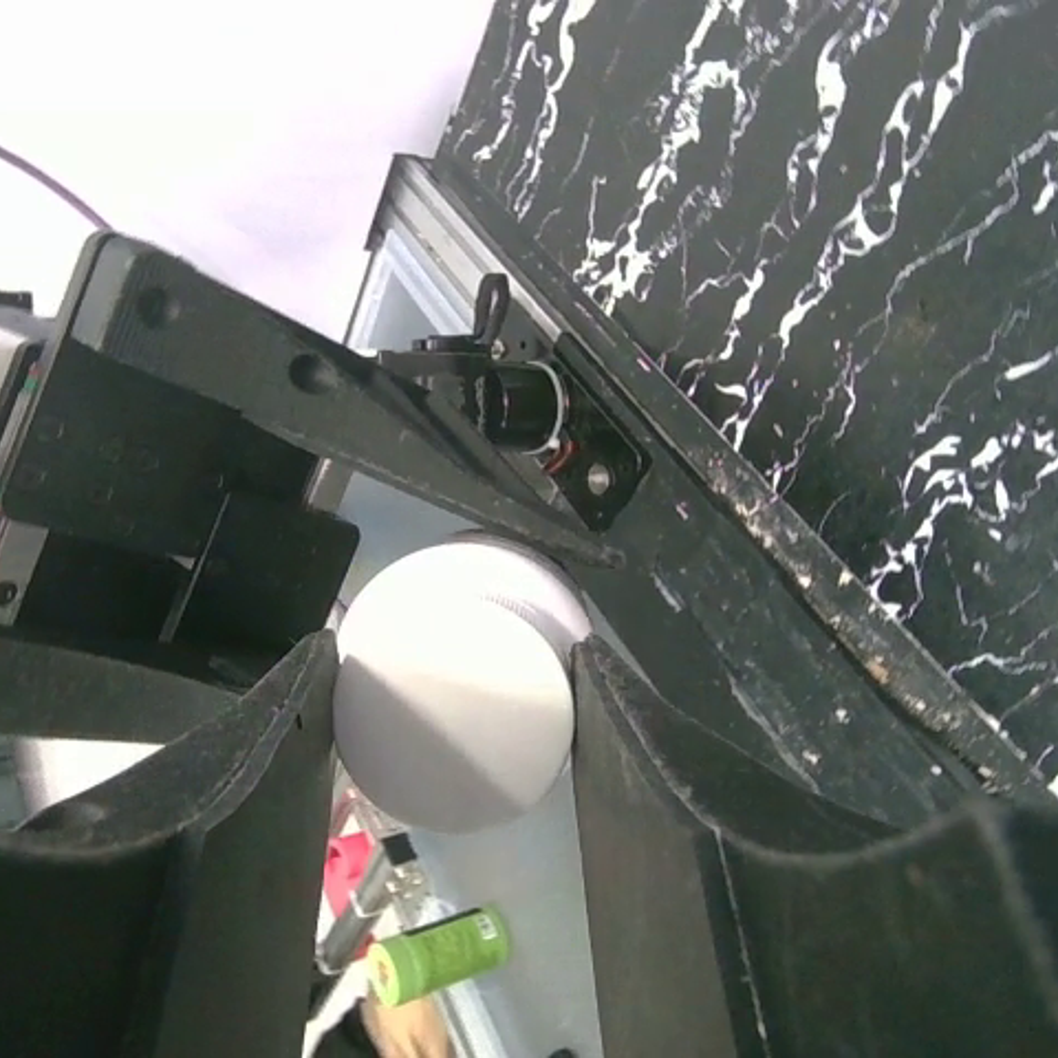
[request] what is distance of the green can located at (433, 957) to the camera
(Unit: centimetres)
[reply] 68.2
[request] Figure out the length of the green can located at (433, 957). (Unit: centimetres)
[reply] 11.7
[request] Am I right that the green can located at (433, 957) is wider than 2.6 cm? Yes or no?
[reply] Yes
